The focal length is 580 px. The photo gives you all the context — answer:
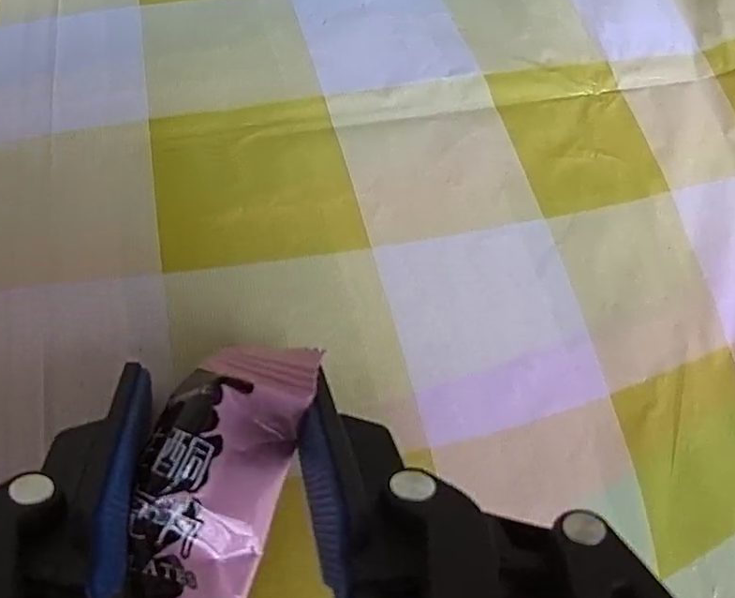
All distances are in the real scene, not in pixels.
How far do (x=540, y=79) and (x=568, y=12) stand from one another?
4.1cm

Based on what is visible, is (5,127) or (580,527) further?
(5,127)

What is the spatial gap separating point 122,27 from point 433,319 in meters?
0.144

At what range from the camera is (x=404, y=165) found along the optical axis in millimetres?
170

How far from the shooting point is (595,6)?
0.667ft

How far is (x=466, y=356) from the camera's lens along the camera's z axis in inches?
5.79

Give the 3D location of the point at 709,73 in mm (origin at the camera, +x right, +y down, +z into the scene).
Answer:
(152, -87, 202)

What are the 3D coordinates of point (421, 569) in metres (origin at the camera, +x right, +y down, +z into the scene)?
(0.009, 0.036, 0.071)

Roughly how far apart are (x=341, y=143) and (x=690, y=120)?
142mm

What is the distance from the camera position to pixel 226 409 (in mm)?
102

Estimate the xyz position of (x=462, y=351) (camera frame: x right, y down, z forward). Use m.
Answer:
(0.025, 0.014, 0.147)

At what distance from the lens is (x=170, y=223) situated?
0.147 meters

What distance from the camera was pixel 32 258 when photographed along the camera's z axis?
0.133 metres

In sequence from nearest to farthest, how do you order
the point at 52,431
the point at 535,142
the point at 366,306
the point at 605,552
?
the point at 605,552
the point at 52,431
the point at 366,306
the point at 535,142

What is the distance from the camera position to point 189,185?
0.154 m

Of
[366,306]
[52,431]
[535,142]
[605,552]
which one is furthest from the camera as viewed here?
[535,142]

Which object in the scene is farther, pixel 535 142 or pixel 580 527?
pixel 535 142

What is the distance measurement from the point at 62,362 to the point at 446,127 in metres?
0.132

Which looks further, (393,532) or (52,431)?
(52,431)

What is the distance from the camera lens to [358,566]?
0.241 feet

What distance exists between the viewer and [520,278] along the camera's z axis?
16.1 centimetres

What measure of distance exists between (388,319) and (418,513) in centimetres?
7.3

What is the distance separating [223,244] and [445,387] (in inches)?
2.68
